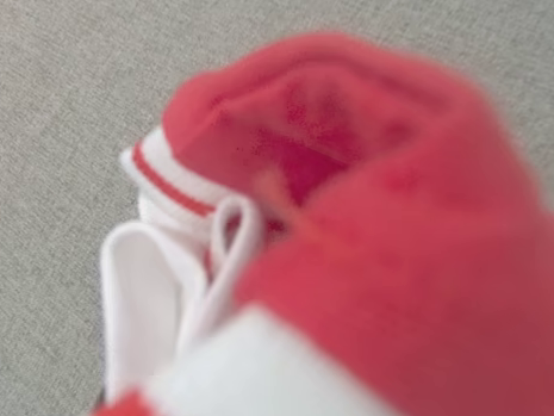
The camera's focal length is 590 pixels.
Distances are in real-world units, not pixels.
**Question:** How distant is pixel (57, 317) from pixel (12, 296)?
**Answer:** 2.6 cm.

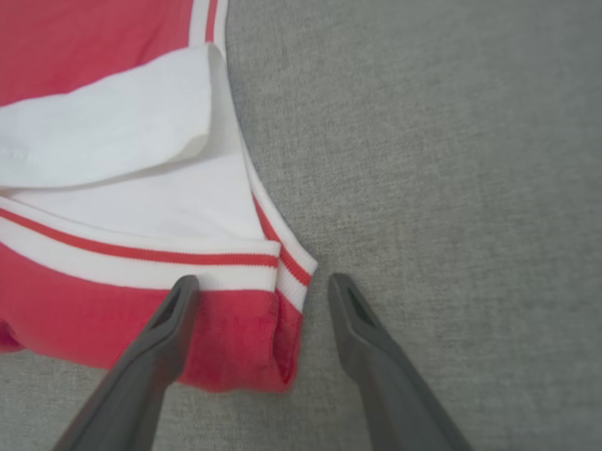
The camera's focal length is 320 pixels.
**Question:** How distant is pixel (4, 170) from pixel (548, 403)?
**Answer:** 19.3 cm.

